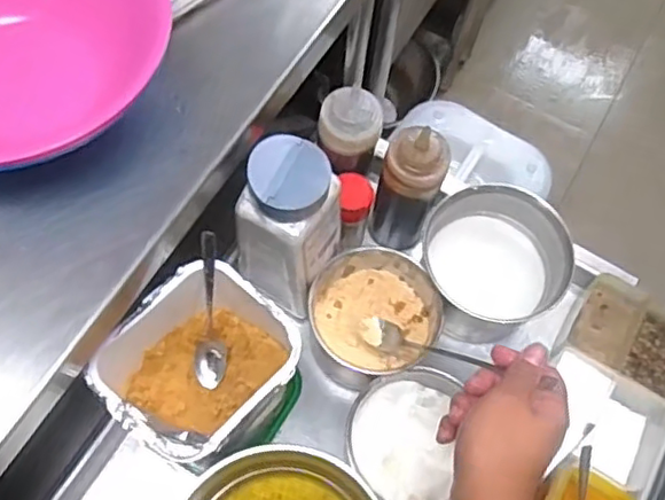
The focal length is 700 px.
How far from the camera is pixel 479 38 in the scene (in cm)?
167.5

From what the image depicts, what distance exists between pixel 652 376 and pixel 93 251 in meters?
0.539

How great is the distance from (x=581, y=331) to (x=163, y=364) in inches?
16.32

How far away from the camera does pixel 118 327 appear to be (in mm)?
515

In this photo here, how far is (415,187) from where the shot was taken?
24.58 inches

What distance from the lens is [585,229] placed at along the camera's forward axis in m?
1.500

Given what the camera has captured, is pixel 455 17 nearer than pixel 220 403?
No

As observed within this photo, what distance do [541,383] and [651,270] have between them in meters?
1.102

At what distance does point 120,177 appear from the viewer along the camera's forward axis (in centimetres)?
50.6

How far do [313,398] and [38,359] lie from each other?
286mm

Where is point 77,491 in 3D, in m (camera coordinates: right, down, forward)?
(-0.226, 0.214, 0.620)

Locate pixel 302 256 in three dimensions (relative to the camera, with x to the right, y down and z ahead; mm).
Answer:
(-25, 5, 581)

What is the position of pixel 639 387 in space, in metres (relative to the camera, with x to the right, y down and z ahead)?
(0.290, 0.130, 0.663)

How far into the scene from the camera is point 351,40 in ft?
2.516

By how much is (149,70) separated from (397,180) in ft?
0.829

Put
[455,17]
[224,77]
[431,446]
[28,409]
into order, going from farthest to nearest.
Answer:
[455,17] → [431,446] → [224,77] → [28,409]

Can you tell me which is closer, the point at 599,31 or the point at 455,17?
the point at 455,17

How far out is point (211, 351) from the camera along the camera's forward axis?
0.565 meters

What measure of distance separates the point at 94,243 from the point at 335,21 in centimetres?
27.6

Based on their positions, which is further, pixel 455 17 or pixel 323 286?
pixel 455 17

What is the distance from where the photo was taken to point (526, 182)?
107.6 centimetres

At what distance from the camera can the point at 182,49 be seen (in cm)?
55.5

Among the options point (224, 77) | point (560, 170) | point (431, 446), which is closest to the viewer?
point (224, 77)
